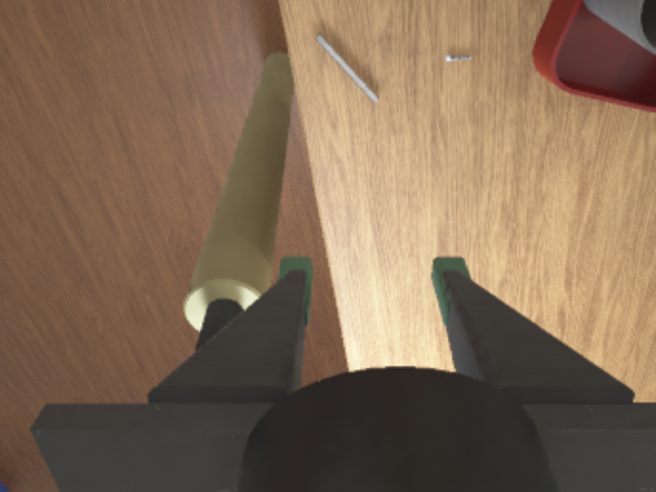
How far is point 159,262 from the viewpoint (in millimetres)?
1659

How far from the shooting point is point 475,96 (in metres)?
0.39

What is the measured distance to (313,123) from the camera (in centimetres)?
40.2

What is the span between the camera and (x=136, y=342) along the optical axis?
1.91 metres

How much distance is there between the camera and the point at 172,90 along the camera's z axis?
1259mm

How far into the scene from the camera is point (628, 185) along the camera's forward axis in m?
0.46

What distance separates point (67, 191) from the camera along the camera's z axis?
4.807 ft

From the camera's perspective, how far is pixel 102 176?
56.41 inches
